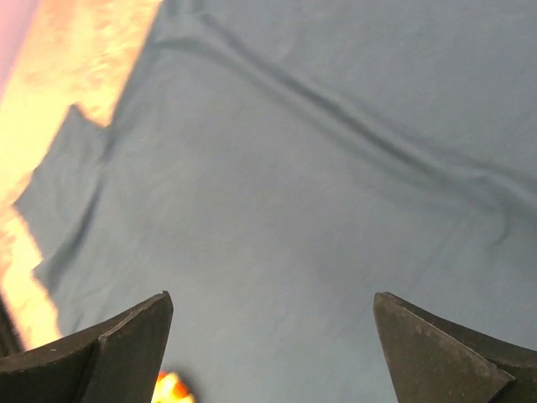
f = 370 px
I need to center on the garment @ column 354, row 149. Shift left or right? right
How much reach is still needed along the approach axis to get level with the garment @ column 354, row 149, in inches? 6.3
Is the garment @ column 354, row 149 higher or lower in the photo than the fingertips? higher
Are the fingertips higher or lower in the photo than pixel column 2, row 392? higher
